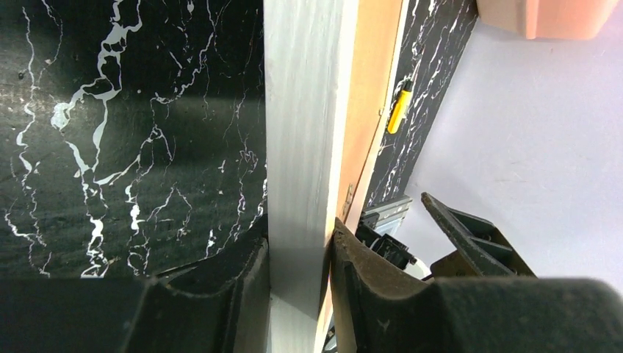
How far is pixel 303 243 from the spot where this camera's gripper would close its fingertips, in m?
0.040

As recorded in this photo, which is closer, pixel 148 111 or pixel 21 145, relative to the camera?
pixel 21 145

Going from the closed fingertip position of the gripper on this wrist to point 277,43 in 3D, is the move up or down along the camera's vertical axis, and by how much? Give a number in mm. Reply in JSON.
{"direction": "up", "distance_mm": 55}

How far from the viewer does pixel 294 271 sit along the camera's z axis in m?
0.115

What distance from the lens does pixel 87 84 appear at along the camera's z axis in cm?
23.2

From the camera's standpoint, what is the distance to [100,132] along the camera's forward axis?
0.830 feet

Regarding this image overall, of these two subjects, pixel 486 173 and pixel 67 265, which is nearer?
pixel 67 265

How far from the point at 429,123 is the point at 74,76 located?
72.0cm

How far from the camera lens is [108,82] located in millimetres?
242

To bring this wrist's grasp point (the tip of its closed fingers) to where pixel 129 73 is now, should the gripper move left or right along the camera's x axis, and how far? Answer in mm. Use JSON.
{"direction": "left", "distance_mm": 137}

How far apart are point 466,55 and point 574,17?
229mm

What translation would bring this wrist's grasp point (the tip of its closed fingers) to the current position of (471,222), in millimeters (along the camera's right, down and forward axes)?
(122, 13, 79)

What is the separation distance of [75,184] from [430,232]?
85.6 centimetres

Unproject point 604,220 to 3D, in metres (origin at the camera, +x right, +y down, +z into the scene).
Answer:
(0.619, 0.086, 0.651)

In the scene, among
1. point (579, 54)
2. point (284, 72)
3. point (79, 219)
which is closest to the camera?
point (284, 72)

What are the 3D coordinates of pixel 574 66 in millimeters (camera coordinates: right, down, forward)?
(561, -235, 653)

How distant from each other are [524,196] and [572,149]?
0.446 ft

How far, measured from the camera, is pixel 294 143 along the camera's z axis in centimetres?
9.7

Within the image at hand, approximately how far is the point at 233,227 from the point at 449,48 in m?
0.574

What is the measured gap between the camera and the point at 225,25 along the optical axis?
288 millimetres

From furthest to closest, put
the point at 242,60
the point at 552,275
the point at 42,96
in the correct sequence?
the point at 552,275, the point at 242,60, the point at 42,96

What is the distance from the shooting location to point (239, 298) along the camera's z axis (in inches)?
2.51

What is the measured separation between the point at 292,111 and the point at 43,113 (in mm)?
224

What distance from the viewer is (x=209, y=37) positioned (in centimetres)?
28.3

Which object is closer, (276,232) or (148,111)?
(276,232)

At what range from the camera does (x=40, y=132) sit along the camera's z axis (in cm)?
22.5

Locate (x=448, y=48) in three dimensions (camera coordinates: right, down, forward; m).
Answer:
(0.296, -0.273, 0.655)
